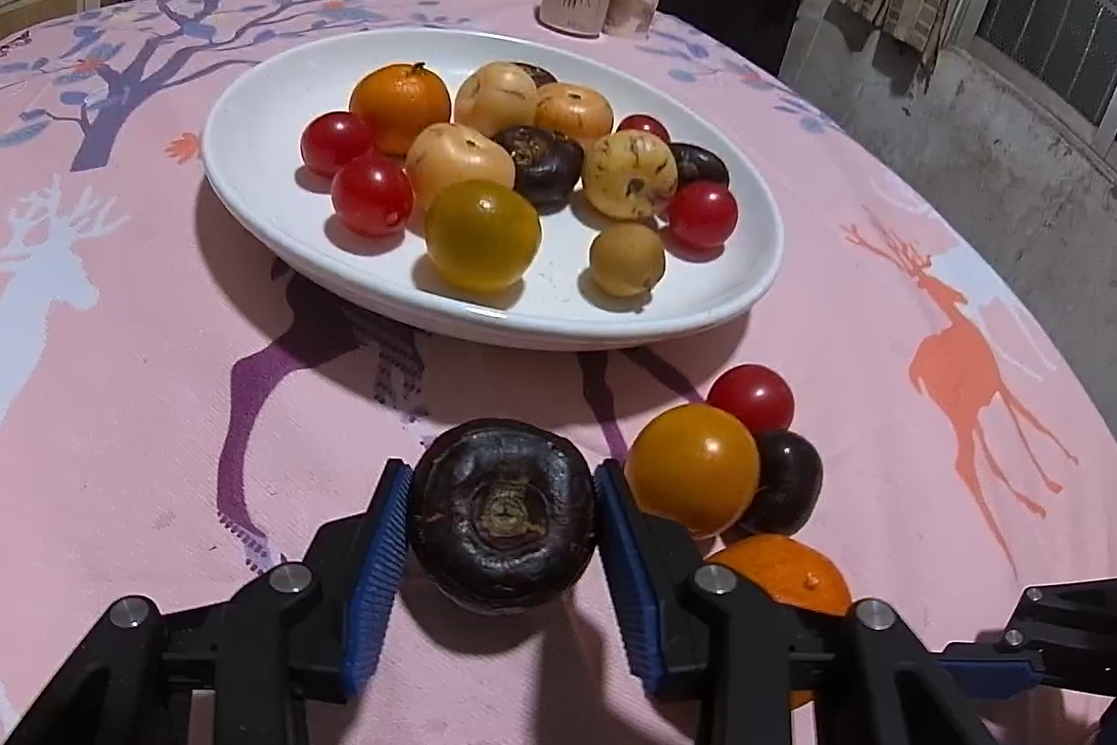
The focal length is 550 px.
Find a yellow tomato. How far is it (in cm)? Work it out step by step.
Position in the image: (481, 229)
Opposite edges: (430, 209), (528, 263)
Apparent size = √((528 − 430)² + (263 − 209)²) = 112 px
Actual size ≈ 3.5 cm
Distance from the camera = focal length × actual size / apparent size = 550 × 3.5 / 112 = 17.2 cm
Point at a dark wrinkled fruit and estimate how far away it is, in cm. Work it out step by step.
Position in the image: (501, 495)
Opposite edges: (410, 516), (594, 516)
Apparent size = 594 − 410 = 184 px
Actual size ≈ 3.8 cm
Distance from the camera = focal length × actual size / apparent size = 550 × 3.8 / 184 = 11.4 cm
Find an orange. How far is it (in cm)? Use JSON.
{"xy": [695, 467], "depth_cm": 12.6}
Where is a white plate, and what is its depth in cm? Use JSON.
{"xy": [263, 112], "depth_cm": 21.9}
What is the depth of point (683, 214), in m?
0.22
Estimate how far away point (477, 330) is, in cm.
14.3
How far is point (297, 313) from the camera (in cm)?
17.5
